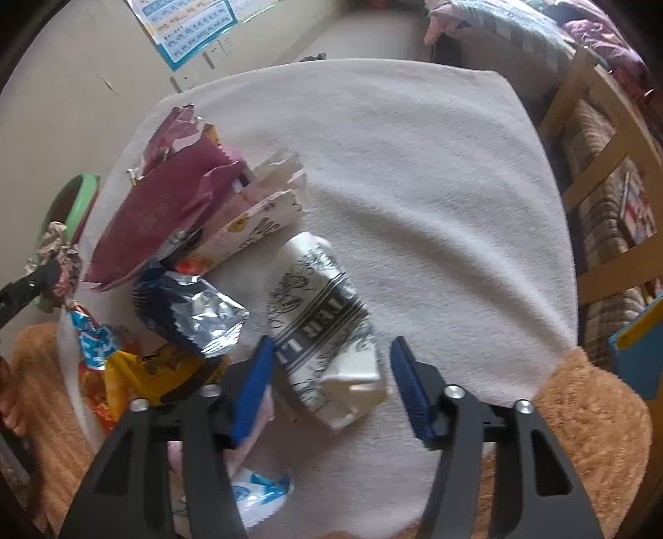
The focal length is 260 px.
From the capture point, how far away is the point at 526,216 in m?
0.14

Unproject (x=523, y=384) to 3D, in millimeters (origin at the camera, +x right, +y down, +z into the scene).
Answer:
(119, 65, 117)

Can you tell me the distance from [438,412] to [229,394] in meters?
0.07

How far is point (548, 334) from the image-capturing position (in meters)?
0.12

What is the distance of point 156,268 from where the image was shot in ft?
0.35

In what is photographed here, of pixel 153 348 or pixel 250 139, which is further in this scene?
pixel 250 139

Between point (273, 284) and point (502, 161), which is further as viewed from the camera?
point (502, 161)

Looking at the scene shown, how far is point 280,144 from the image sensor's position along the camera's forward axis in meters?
0.19

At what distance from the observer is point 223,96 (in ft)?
0.77

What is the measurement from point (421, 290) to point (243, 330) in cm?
11.3

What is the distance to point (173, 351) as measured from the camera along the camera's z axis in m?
0.11

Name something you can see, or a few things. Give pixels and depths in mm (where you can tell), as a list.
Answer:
- black-and-white printed wrapper (323,328): 111 mm
- wooden chair (602,166)
- maroon bag (166,207): 114 mm
- silver-blue foil wrapper (191,315): 106 mm

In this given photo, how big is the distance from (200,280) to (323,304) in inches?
2.47

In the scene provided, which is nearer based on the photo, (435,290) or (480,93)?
(435,290)

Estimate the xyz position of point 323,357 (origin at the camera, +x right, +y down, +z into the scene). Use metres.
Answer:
(-0.004, 0.034, 0.108)

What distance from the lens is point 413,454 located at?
4.66 inches

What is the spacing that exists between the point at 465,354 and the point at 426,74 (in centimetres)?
27.9

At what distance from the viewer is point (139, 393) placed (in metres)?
0.10
